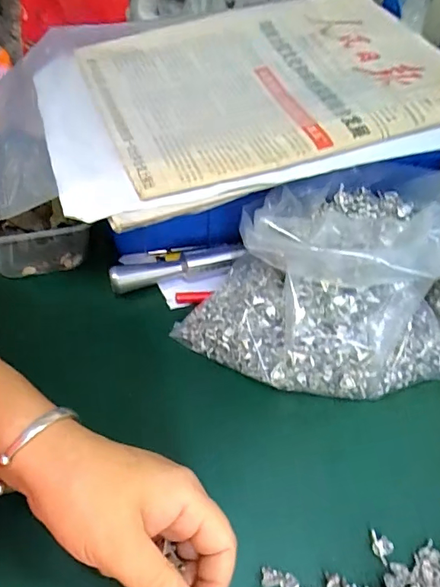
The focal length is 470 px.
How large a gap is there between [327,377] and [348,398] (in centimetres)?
2.6

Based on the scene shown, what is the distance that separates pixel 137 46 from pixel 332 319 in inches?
11.35

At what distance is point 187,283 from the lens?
0.39 metres

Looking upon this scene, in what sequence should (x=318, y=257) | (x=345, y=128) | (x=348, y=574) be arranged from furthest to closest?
(x=345, y=128), (x=318, y=257), (x=348, y=574)

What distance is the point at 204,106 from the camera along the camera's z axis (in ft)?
1.34

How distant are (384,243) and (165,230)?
0.16m

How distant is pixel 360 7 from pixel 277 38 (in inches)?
3.22

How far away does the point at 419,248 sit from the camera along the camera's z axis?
0.32m

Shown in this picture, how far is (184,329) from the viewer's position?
0.35 m

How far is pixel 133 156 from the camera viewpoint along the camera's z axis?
1.074 ft

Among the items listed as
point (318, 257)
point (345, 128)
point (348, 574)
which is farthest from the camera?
point (345, 128)

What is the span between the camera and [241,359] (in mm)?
333

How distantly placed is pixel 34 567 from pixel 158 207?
23.2 centimetres

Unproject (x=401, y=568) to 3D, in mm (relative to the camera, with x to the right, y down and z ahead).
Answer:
(104, 158, 260)

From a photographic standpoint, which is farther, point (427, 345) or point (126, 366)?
point (126, 366)

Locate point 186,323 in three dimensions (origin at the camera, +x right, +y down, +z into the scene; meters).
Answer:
(-0.026, 0.024, 0.355)

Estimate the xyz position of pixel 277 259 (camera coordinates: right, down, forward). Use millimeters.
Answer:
(38, -21, 317)

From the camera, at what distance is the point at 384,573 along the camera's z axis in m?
0.26

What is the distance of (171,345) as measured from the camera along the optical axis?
14.77 inches

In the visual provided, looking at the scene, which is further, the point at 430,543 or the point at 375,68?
the point at 375,68

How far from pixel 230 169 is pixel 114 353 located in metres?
0.17

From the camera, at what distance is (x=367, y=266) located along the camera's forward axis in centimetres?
31.6

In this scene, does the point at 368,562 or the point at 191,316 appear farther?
the point at 191,316
